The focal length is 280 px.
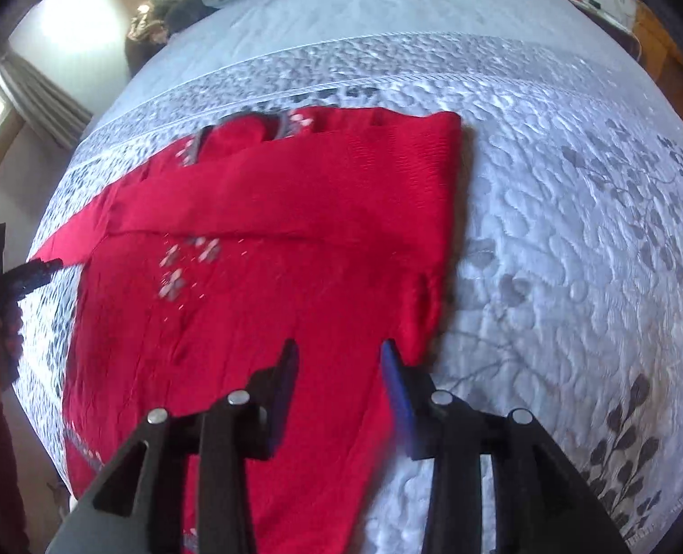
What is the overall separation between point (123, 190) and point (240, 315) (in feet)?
1.074

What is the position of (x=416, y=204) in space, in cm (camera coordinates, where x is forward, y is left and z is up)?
(18.5, -5.2, 5.1)

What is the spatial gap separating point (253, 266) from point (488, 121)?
251 millimetres

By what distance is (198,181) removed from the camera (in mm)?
268

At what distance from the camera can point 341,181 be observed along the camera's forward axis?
8.38 inches

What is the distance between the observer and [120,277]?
0.247 meters

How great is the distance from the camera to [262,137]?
26.4 cm

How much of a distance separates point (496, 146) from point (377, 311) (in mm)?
178

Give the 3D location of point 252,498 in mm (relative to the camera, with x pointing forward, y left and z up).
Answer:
(138, 62, -153)

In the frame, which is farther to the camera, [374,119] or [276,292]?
[374,119]

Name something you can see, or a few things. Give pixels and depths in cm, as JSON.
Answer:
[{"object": "red knit sweater", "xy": [271, 254], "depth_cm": 20.9}, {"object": "grey quilted bedspread", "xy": [563, 209], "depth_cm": 15.6}]

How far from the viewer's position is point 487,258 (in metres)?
0.165

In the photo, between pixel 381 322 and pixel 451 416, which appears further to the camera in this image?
pixel 381 322

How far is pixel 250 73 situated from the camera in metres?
0.354

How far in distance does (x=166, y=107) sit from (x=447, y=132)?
52.5 centimetres

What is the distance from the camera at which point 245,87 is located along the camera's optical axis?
0.340m

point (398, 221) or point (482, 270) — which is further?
point (398, 221)

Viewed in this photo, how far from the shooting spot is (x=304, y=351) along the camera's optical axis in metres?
0.173
